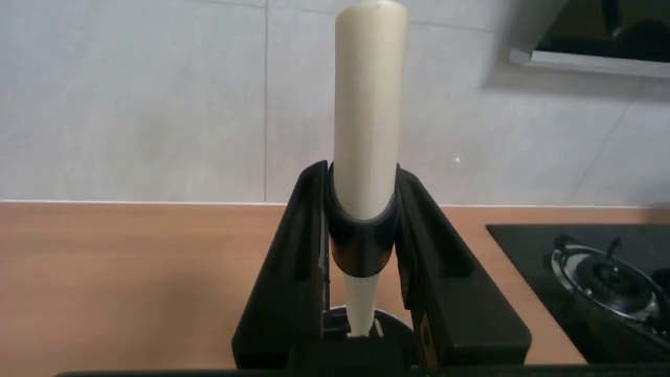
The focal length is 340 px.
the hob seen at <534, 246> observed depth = 29 in
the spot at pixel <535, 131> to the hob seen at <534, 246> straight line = 10 in
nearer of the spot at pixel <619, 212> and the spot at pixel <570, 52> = The spot at pixel <570, 52>
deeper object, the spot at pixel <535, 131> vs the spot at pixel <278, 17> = The spot at pixel <535, 131>
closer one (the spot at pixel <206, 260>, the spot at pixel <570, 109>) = The spot at pixel <206, 260>
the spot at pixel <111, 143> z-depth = 25 in
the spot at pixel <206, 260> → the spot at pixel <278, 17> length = 16 in
